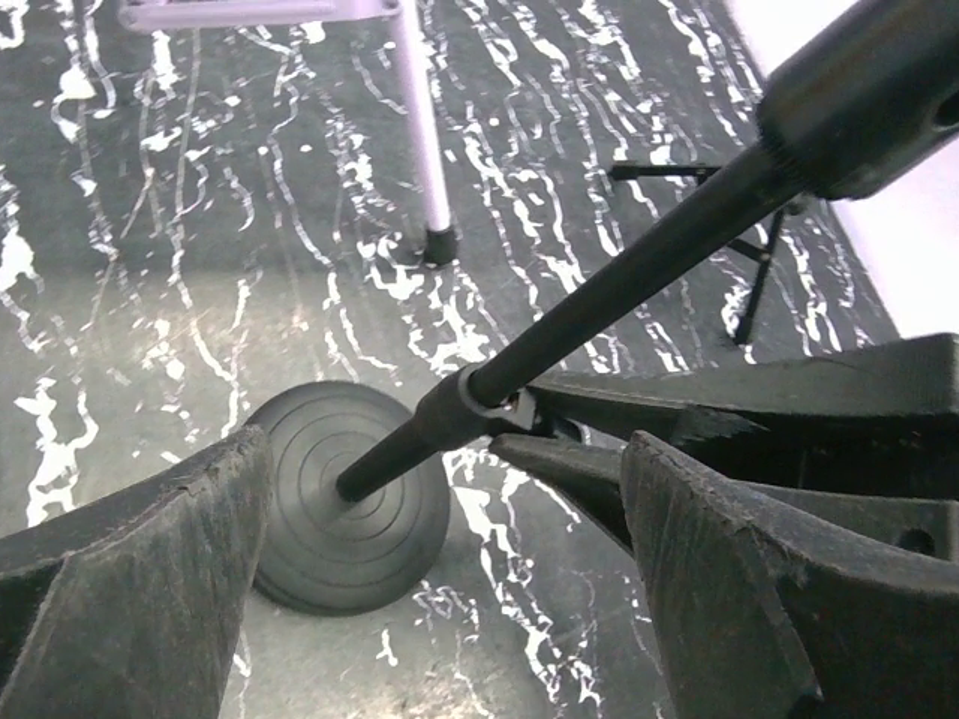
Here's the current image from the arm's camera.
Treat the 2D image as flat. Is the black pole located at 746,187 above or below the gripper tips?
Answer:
above
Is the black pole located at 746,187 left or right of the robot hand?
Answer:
right
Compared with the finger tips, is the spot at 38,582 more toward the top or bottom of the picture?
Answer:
bottom
